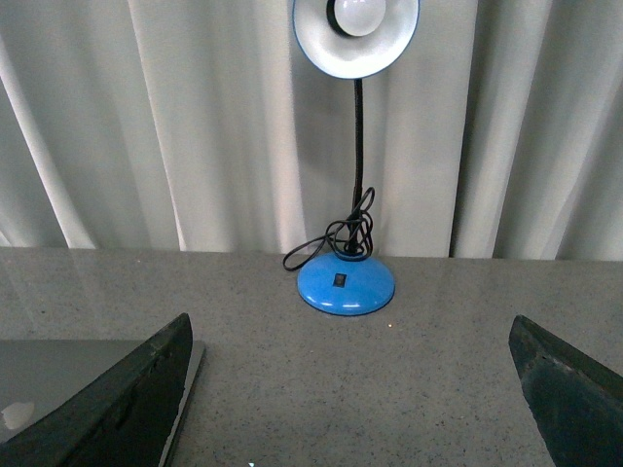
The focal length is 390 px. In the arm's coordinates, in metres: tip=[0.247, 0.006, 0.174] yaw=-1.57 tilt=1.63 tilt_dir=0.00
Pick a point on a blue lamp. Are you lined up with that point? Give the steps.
Blue lamp: at (348, 279)
Where the gripper would land if lowered straight down: below the picture
Error right in the picture ≈ 0.035 m
Error up in the picture ≈ 0.366 m
Picture right, in the arm's axes = (cos(yaw), sin(yaw)) = (cos(-1.57), sin(-1.57)) = (0.001, -1.000)
Picture up, in the arm's axes = (-sin(yaw), cos(yaw)) = (1.000, 0.001)
Move = error right × picture right + error up × picture up = 0.035 × (0.001, -1.000) + 0.366 × (1.000, 0.001) = (0.366, -0.035) m
New position = tip + move = (0.247, 0.006) + (0.366, -0.035) = (0.613, -0.029) m
Distance to move = √(0.366² + (-0.035)²) = 0.368 m
Lined up (within 0.02 m)? 0.368 ≥ 0.02, so no
